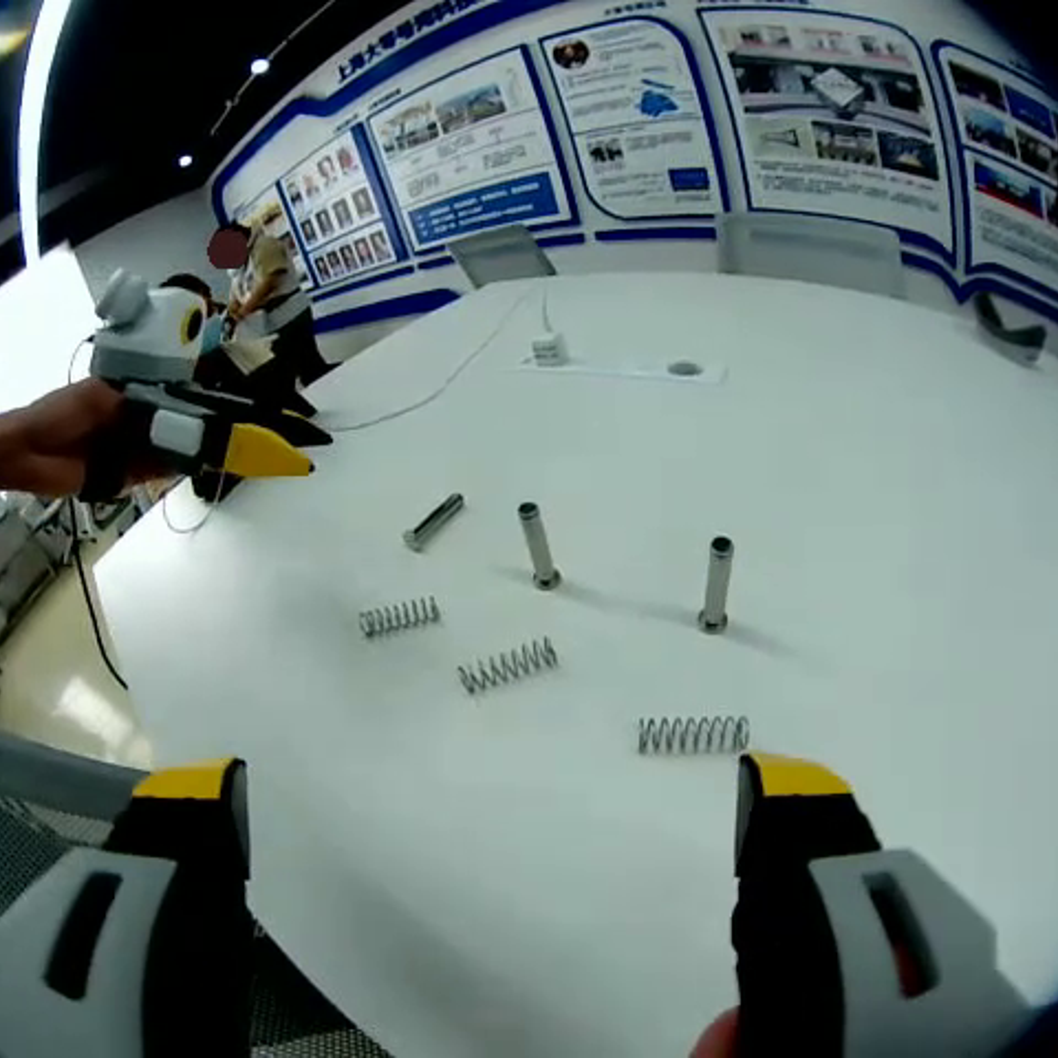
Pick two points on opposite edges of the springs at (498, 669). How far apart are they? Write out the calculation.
Real size ≈ 5.4 cm
Opposite edges: (460, 683), (554, 650)
Size in the image = √((554 − 460)² + (683 − 650)²) = 100 px
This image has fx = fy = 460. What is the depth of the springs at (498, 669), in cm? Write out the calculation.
Depth = focal length × real size / size in the image = 460 × 5.4 / 100 = 24.8 cm
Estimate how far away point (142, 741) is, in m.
1.283
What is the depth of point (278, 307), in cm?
204.8
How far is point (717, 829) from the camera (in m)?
0.152
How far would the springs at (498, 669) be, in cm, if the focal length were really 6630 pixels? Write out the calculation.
Depth = focal length × real size / size in the image = 6630 × 5.4 / 100 = 358.0 cm
